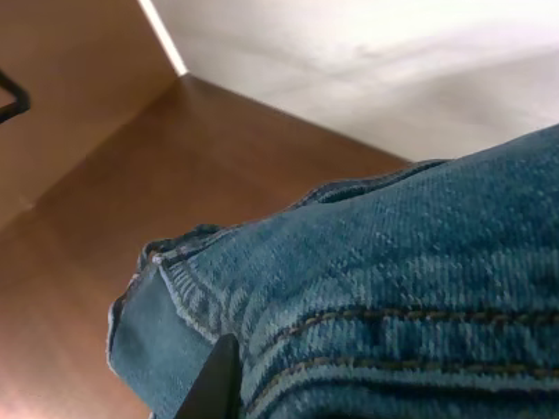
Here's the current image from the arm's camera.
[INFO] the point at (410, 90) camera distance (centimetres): 55.6
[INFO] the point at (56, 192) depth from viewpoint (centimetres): 86.1
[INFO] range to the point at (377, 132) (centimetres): 66.5
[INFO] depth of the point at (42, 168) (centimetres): 85.2
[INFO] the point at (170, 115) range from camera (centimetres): 90.5
